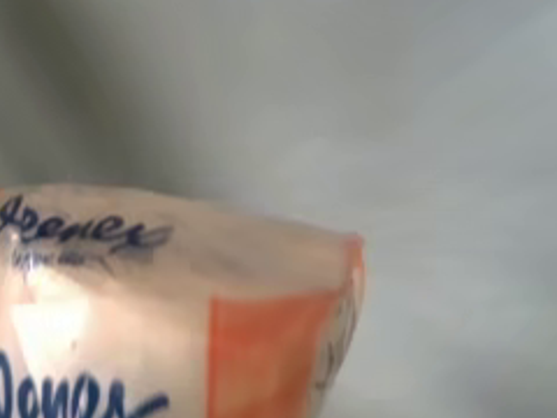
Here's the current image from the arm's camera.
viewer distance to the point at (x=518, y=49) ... 0.21 meters.
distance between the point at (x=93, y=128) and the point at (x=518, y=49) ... 0.11 meters.
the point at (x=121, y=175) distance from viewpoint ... 0.20 meters.
